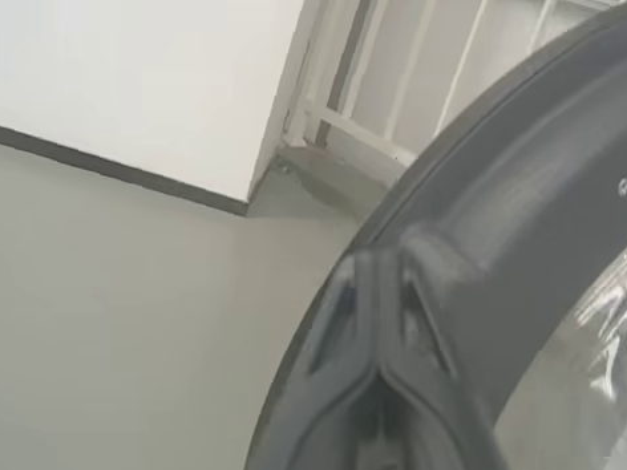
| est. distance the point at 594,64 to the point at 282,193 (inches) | 61.8 |
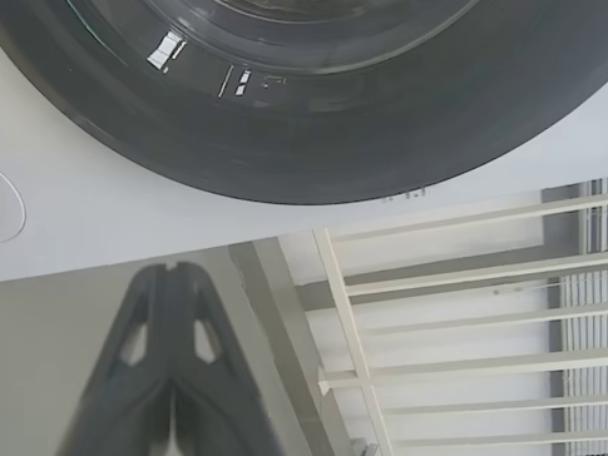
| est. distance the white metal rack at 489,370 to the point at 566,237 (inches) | 18.9 |
